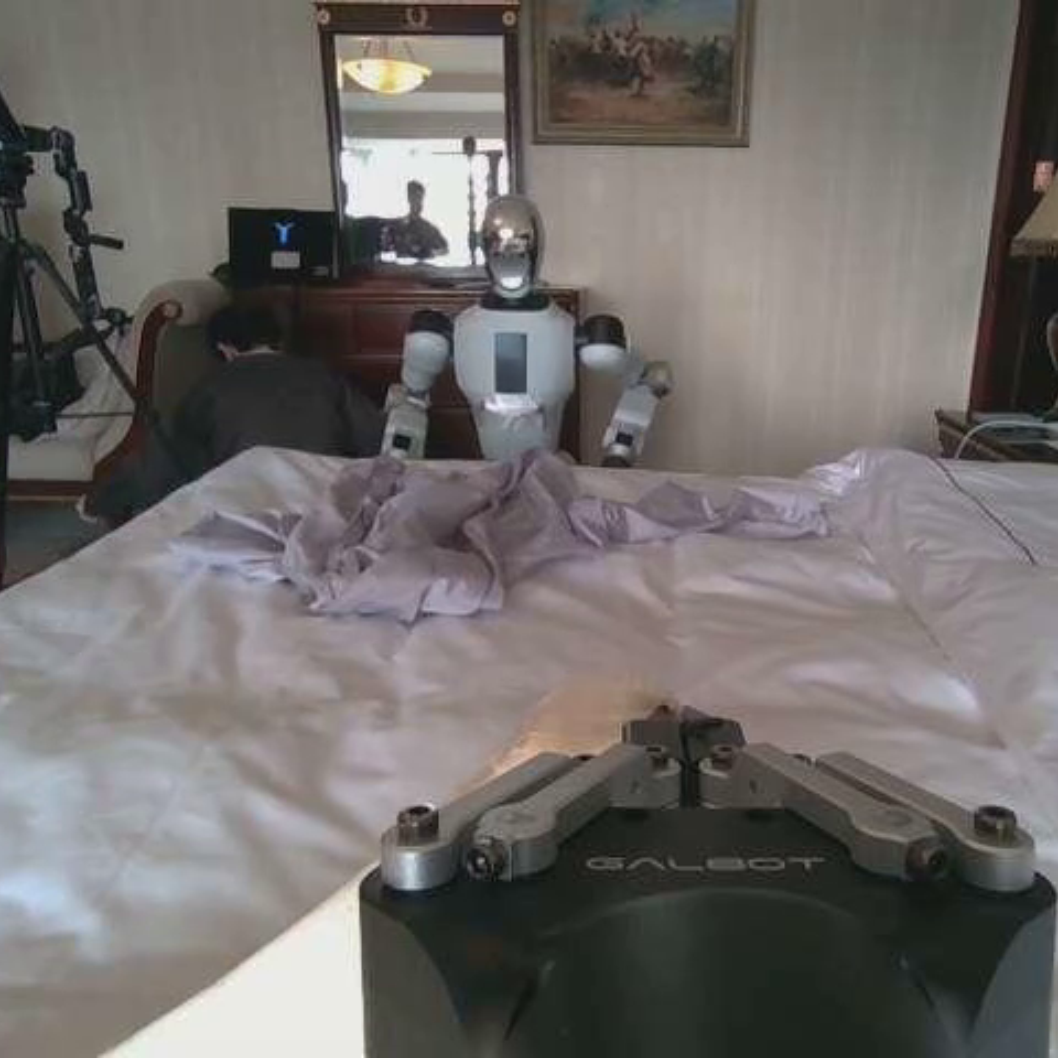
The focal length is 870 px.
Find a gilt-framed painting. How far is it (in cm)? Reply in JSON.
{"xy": [631, 71], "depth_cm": 313.1}
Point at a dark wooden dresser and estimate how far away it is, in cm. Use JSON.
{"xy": [351, 320], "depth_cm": 292.8}
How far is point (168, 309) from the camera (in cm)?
262.7
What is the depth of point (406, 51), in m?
3.071
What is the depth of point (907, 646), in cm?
84.7
